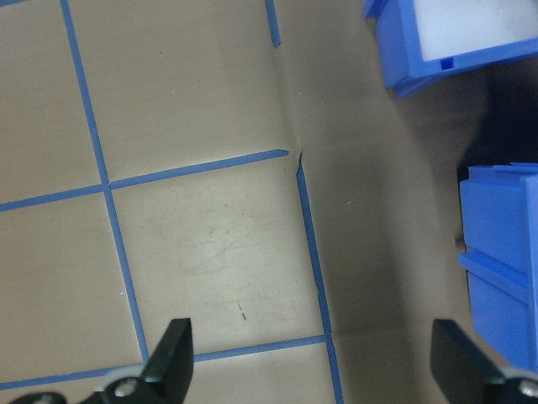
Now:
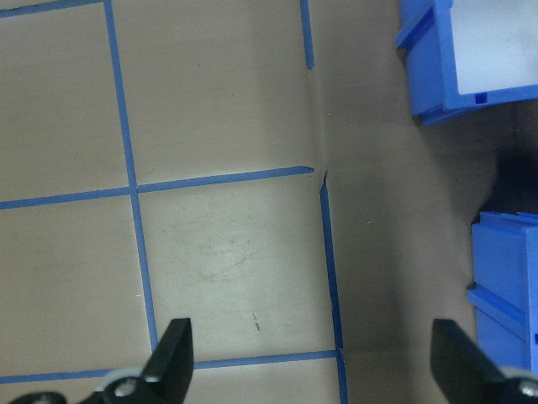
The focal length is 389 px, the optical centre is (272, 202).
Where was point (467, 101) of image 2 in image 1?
[433, 67]
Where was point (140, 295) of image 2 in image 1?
[123, 293]
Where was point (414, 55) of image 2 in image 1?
[382, 23]
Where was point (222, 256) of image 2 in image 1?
[202, 248]
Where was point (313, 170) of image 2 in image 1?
[287, 153]
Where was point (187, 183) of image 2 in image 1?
[159, 175]
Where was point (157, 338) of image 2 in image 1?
[147, 337]
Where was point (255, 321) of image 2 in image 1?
[241, 312]
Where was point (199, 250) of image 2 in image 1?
[178, 243]
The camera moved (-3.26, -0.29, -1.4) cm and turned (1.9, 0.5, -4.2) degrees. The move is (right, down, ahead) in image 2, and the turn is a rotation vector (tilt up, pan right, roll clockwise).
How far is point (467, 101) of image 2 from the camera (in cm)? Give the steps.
Match in image 1: (433, 67)
Lens distortion: small
With the camera's turn undone = (433, 67) rotated by (-1.9, -0.5, 4.2) degrees = (436, 94)
Shift in x = 436 - 467 = -31 px
Pixels from centre = 436 - 272 = 164 px
Depth = (focal length * move right - pixels from centre * move ahead) / shift = (389 * (-3.26) - 164 * (-1.4)) / (-31) = (-1268.14 - (-229.6)) / (-31) = -1038.54 / (-31) = 33.5 cm
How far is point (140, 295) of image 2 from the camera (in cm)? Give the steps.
Match in image 1: (123, 293)
Lens distortion: small
With the camera's turn undone = (123, 293) rotated by (-1.9, -0.5, 4.2) degrees = (111, 296)
Shift in x = 111 - 140 = -29 px
Pixels from centre = 111 - 272 = -161 px
Depth = (focal length * move right - pixels from centre * move ahead) / shift = (389 * (-3.26) - (-161) * (-1.4)) / (-29) = (-1268.14 - 225.4) / (-29) = -1493.54 / (-29) = 51.5 cm
